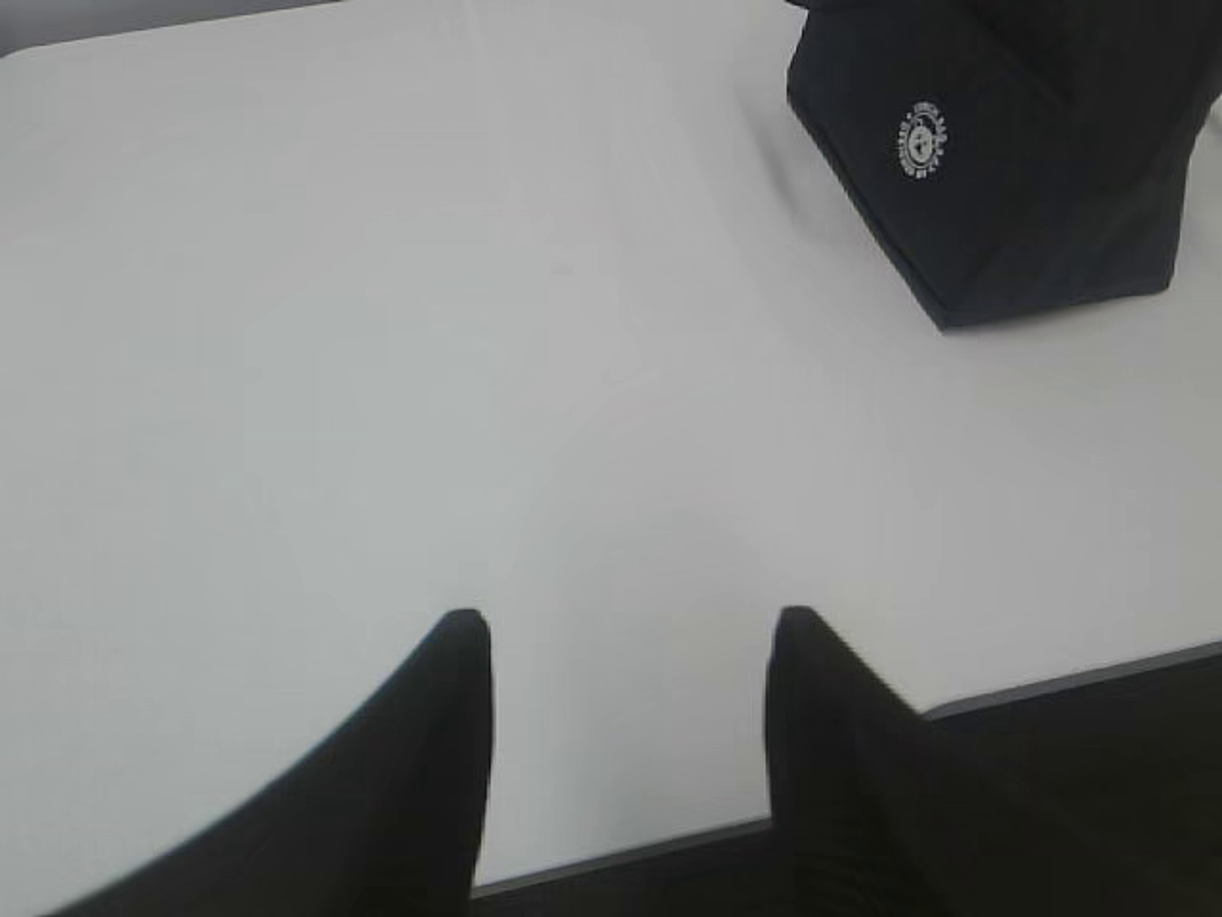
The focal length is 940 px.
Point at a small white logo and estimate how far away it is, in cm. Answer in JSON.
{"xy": [923, 132], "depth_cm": 43.5}
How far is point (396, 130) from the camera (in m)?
0.564
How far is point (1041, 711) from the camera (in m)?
0.344
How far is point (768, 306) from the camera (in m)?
0.469
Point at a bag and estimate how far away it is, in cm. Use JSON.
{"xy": [1007, 142], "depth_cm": 38.8}
